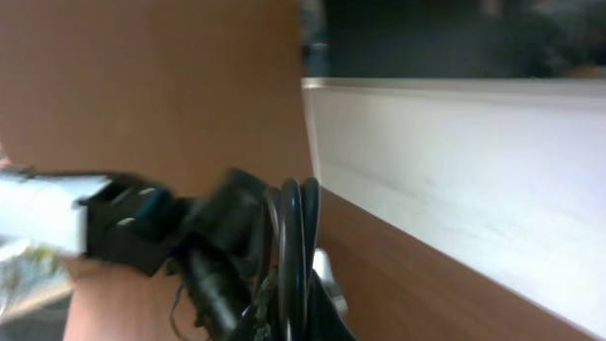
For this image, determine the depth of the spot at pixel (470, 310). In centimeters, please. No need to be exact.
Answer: 59cm
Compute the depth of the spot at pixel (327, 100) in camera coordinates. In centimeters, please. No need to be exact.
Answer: 99cm
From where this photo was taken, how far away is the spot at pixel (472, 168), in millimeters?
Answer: 619mm
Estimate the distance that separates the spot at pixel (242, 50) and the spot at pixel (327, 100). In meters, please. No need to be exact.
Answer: 0.29m
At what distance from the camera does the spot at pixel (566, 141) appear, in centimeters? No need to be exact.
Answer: 47cm
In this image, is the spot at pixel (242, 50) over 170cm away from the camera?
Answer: no
